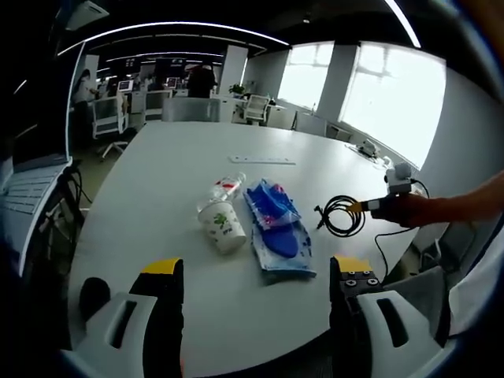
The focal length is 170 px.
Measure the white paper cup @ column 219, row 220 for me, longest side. 0.091 m
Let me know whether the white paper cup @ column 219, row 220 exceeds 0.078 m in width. nope
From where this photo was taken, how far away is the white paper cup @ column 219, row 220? 0.278 m
